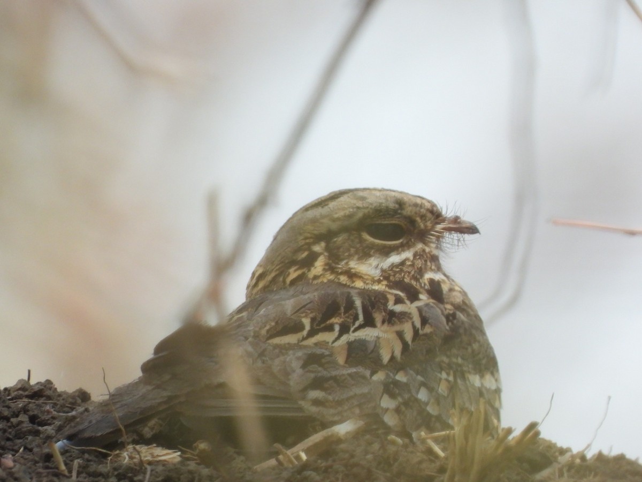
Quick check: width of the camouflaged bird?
About 0.082 meters
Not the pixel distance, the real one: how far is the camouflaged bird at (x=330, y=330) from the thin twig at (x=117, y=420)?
About 0.093 meters
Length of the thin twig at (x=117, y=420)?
About 0.034 meters
